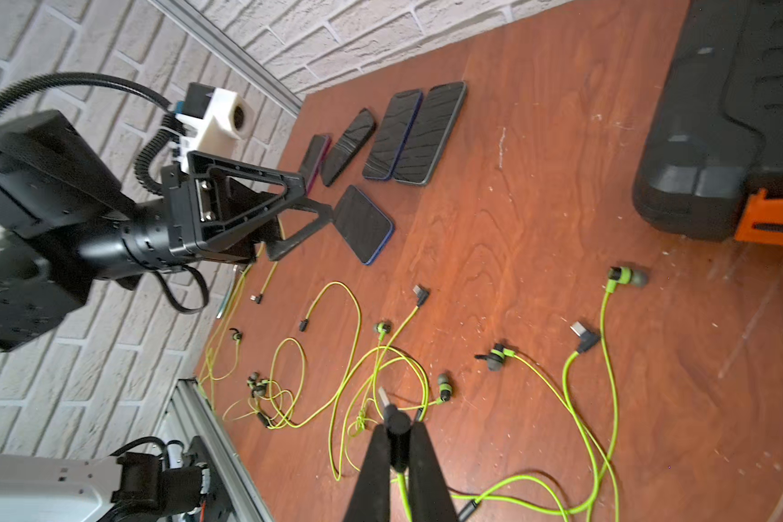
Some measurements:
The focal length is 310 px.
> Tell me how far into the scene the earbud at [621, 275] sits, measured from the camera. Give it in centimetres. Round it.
About 24 centimetres.
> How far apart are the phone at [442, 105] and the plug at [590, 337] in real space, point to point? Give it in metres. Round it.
About 0.34 metres.
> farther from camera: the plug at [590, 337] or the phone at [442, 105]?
The phone.
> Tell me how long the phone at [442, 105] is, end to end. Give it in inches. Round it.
About 6 inches.
